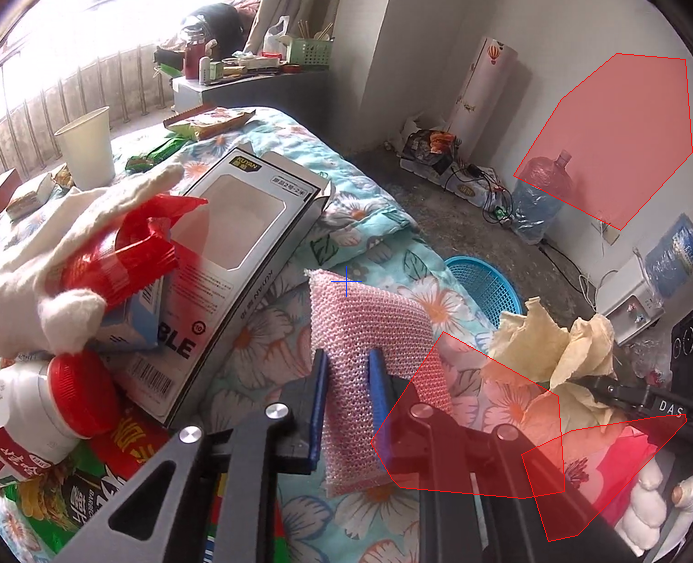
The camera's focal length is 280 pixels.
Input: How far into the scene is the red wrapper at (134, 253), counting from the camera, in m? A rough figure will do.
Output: 0.08 meters
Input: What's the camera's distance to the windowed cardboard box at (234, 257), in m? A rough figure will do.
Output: 0.15 meters
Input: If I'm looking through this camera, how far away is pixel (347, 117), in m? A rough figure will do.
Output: 1.12 meters
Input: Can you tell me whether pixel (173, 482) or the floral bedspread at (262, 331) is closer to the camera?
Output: pixel (173, 482)
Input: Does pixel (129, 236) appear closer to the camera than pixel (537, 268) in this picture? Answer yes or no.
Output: yes
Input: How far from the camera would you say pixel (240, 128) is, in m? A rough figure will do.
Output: 0.29 meters
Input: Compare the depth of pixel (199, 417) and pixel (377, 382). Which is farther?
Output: pixel (199, 417)
